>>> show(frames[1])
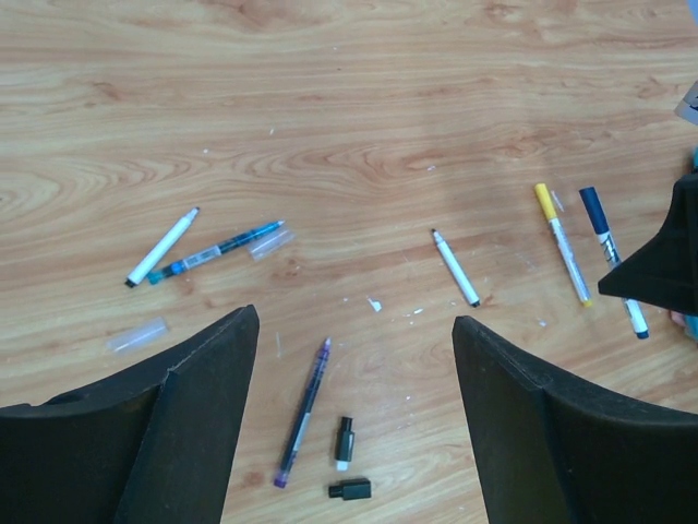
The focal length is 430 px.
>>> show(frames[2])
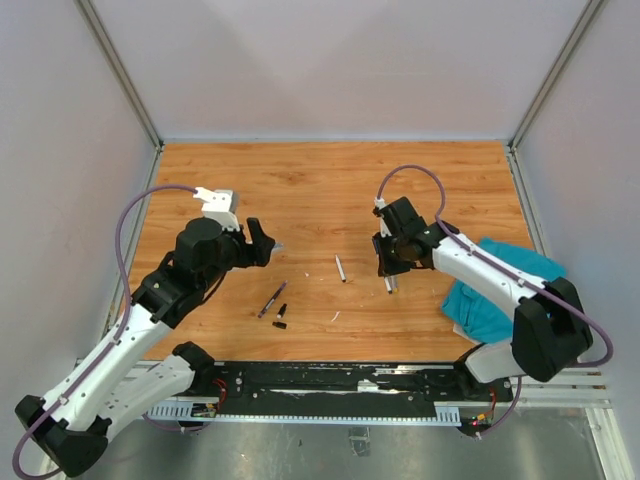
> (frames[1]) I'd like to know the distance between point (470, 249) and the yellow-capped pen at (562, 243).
about 10.8 cm
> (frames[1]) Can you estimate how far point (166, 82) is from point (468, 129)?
about 31.1 cm
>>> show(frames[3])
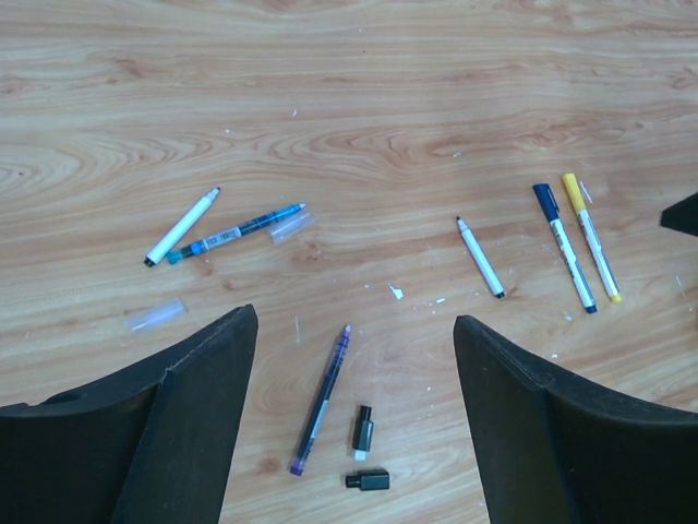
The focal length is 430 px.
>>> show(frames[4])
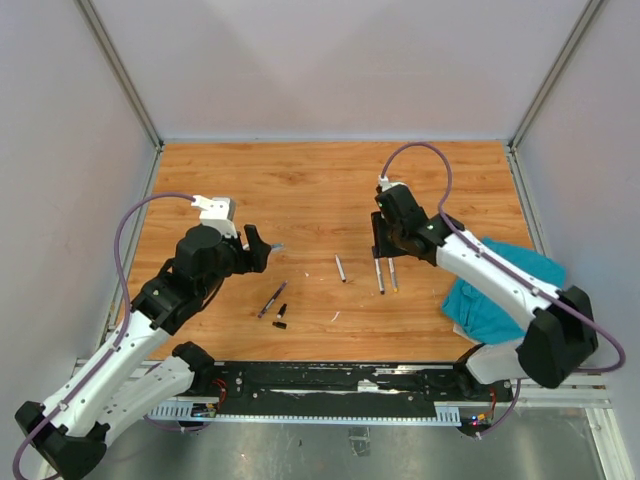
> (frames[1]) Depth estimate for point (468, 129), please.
about 47.0 cm
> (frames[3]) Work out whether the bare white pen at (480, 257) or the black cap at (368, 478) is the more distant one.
the bare white pen
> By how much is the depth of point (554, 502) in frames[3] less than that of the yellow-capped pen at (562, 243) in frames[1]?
38.2 cm
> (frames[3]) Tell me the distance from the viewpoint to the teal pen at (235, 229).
about 34.8 cm
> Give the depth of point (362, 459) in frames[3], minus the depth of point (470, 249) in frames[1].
-10.6 cm
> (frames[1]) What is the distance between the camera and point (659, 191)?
about 52.9 cm
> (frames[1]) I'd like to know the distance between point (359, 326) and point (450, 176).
about 19.0 cm
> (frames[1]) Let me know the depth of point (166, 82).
about 39.0 cm
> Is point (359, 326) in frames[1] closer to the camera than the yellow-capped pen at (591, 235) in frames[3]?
yes
